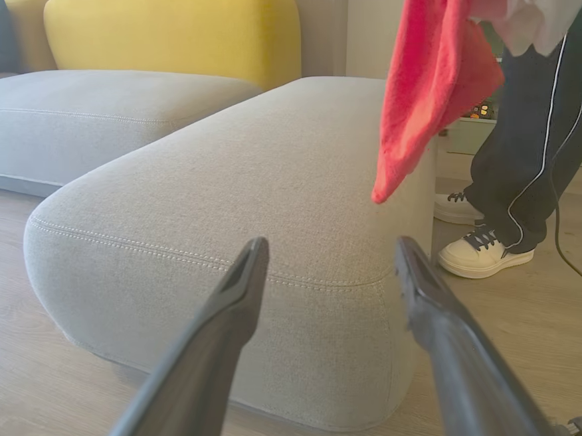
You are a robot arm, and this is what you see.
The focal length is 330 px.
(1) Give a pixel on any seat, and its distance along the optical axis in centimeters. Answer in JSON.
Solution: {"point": [236, 198], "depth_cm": 43.5}
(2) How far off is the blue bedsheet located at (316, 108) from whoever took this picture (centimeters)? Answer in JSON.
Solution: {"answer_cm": null}
